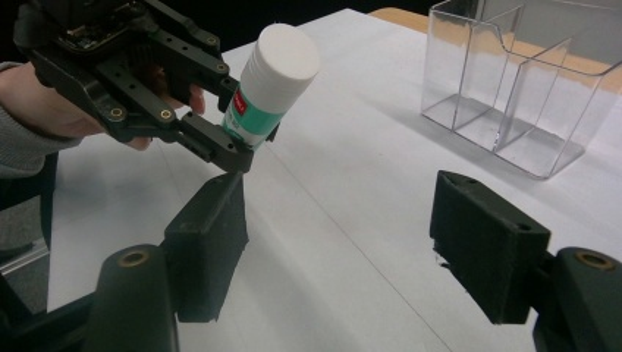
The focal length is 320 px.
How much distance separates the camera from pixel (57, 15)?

15.1 centimeters

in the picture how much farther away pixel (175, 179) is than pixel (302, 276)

9.2 centimeters

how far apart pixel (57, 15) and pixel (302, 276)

19.2 centimeters

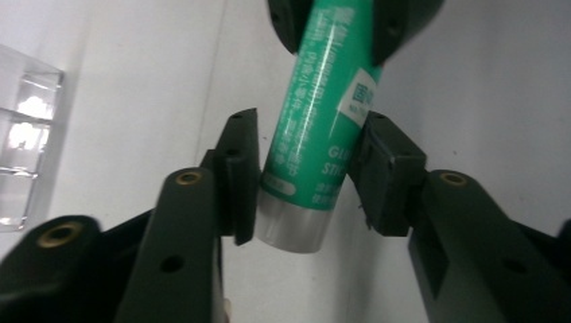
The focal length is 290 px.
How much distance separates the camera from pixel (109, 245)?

6.0 centimeters

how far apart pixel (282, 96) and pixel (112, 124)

12.4 centimeters

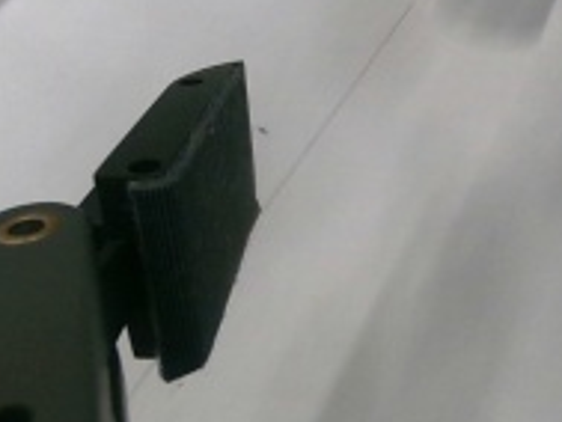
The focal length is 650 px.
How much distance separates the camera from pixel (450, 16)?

19.1 centimeters

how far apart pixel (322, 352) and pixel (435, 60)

9.1 centimeters

